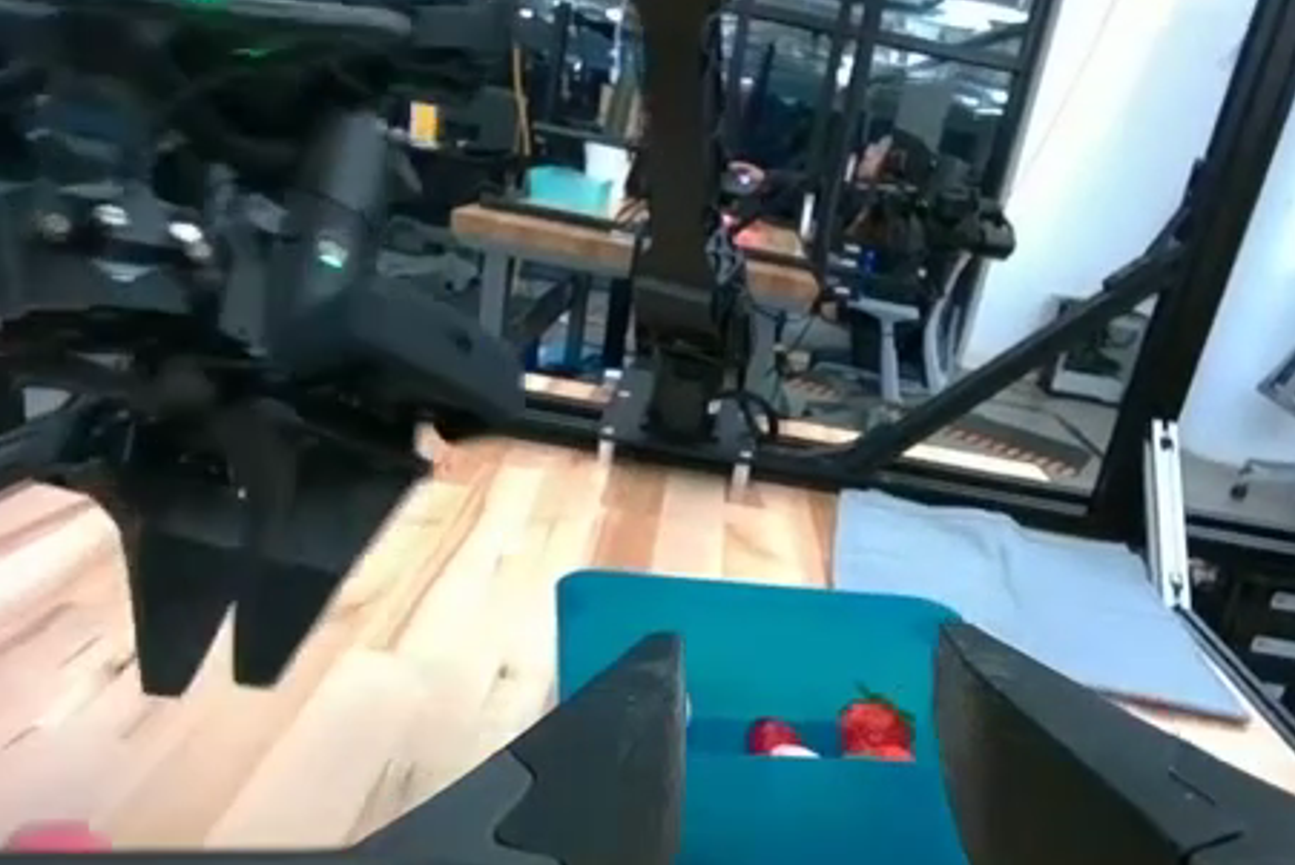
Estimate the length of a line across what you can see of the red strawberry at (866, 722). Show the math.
Physical size ≈ 3.2 cm
Edge pixels: (839, 722), (911, 722)
Apparent size = 911 - 839 = 72 px
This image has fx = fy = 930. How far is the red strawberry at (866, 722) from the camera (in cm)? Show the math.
Depth = focal length × physical size / apparent size = 930 × 3.2 / 72 = 41.3 cm
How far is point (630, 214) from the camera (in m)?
2.145
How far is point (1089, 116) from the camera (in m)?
3.730
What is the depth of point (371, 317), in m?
0.231
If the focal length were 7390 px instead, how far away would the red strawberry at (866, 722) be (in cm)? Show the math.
Depth = focal length × physical size / apparent size = 7390 × 3.2 / 72 = 328.4 cm
